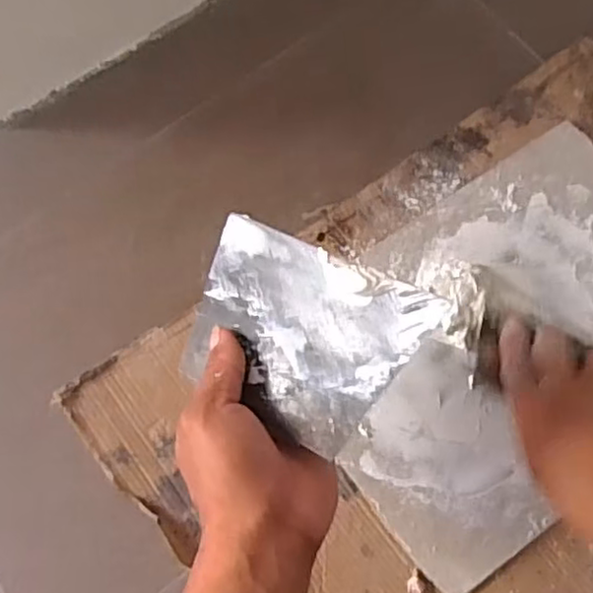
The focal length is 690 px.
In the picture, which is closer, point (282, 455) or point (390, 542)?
point (282, 455)

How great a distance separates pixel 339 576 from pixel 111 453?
17.8 centimetres

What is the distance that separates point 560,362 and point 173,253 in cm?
30.3

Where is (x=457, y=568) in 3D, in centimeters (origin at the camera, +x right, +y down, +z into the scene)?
(11.0, 18.6, 45.9)

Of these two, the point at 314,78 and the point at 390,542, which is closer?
the point at 390,542

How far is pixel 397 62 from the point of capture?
1.998 feet

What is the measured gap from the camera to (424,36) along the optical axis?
0.614m

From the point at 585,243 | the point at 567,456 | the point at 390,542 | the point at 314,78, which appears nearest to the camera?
the point at 567,456

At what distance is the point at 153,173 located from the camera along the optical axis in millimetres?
589

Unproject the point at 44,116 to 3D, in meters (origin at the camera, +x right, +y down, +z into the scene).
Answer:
(-0.219, -0.155, 0.609)

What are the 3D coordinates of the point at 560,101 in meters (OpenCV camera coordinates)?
(0.226, -0.165, 0.598)

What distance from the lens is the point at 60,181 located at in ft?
1.942

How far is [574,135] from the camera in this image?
587 mm

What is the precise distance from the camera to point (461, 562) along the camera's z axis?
1.507ft

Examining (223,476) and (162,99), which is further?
(162,99)

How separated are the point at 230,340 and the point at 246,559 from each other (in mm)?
118

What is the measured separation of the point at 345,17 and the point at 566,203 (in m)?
0.250

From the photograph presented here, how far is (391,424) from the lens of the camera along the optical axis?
49.5 centimetres

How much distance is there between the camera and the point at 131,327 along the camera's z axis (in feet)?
1.738

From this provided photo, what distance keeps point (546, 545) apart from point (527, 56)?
0.408 metres

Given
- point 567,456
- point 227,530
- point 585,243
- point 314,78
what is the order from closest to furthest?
point 227,530
point 567,456
point 585,243
point 314,78

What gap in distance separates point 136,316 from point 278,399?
0.208m

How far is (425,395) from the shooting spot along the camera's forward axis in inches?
19.78
